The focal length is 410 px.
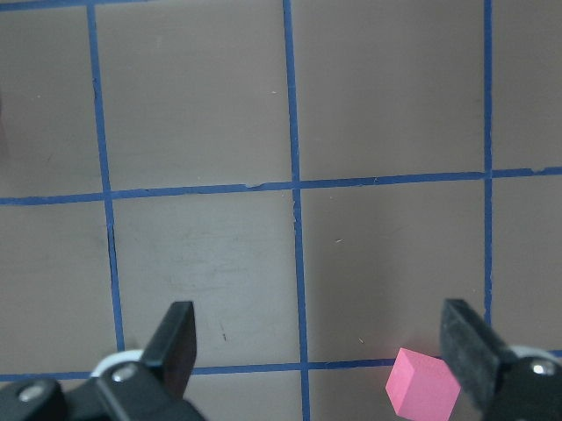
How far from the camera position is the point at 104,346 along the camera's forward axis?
1.746 ft

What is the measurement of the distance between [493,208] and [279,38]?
33.6 cm

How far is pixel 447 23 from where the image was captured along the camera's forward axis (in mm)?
491

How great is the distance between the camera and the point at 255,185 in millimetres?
511

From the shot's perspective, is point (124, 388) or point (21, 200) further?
point (21, 200)

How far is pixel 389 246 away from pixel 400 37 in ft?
0.838

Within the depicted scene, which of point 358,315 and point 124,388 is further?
point 358,315

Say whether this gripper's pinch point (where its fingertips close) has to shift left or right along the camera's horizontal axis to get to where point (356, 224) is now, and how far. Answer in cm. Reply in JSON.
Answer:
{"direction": "right", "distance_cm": 7.5}

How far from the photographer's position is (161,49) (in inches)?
19.53

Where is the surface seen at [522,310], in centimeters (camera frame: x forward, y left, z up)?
(52.3, -29.9, -13.0)

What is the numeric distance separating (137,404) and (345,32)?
1.609 ft

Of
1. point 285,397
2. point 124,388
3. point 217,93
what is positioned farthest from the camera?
point 285,397

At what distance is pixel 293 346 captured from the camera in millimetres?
530

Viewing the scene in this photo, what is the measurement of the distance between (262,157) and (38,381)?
0.426m

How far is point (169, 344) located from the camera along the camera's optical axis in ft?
0.378

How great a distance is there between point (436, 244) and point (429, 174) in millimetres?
88

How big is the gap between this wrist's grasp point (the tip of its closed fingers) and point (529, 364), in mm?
76

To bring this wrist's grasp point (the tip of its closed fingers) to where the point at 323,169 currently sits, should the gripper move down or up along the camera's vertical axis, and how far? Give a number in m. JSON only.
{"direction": "up", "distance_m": 0.087}

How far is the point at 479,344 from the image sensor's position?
0.114 meters

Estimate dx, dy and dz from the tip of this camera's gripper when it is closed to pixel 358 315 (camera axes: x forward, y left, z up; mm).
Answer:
(366, -79, -97)

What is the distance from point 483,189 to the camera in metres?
0.509

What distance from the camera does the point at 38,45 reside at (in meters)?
0.496

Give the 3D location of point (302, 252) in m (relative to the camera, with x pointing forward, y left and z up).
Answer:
(0.518, -0.018, -0.054)

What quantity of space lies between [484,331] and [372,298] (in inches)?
16.36

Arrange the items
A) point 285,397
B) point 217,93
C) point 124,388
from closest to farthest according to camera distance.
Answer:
1. point 124,388
2. point 217,93
3. point 285,397

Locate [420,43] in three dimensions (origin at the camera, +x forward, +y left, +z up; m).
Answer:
(0.493, -0.159, 0.199)
